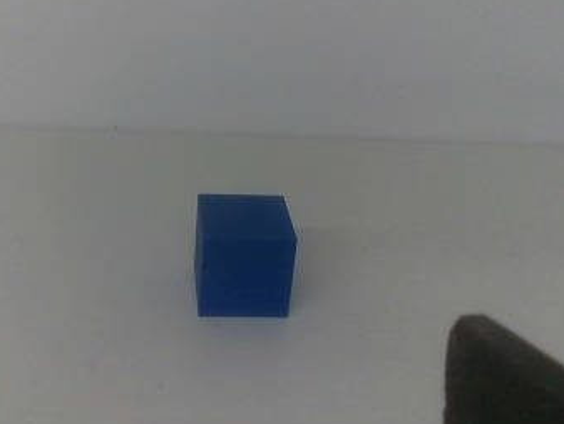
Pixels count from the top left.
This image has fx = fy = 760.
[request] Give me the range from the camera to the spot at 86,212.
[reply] around 49.8 cm
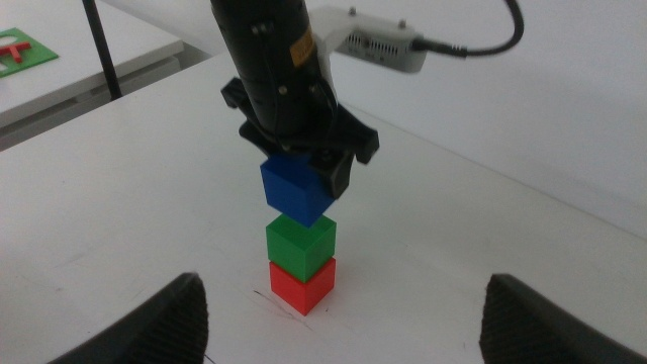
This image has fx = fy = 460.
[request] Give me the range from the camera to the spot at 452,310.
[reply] around 50.6 cm
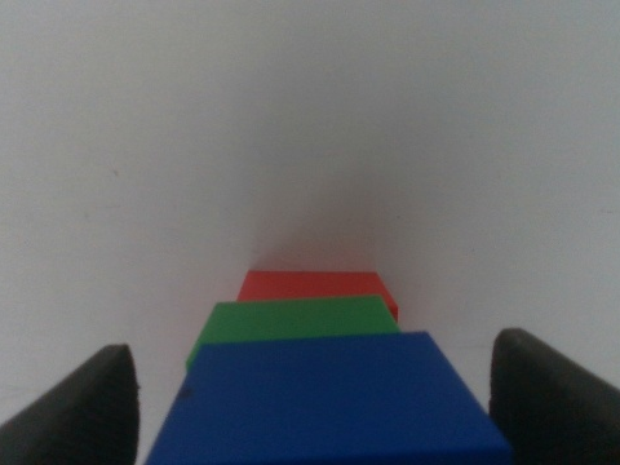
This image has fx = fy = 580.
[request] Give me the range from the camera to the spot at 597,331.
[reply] around 23.0 cm
